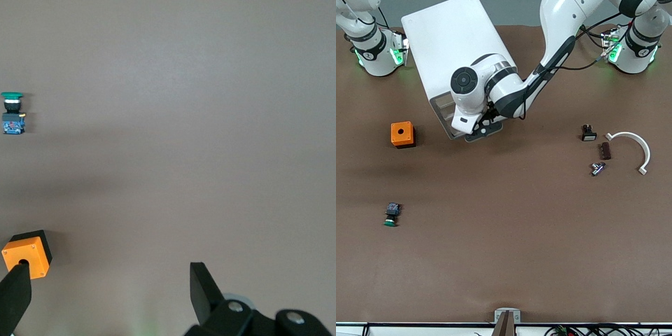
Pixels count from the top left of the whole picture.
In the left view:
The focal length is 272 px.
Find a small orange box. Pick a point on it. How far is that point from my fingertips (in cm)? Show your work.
Where the fingertips would meet: pixel (110, 267), depth ≈ 16.4 cm
Small orange box: pixel (26, 255), depth ≈ 54.8 cm
Forward = object depth - fingertip depth = 54.8 - 16.4 = 38.4 cm
Right of the fingertips ≈ -19.7 cm
Down from the fingertips ≈ 11.5 cm
Distance = √(forward² + right² + down²) = √(38.4² + (-19.7)² + 11.5²) = 44.7 cm
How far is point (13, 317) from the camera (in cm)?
12.9
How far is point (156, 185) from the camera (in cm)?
58.5
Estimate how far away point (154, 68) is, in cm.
52.3
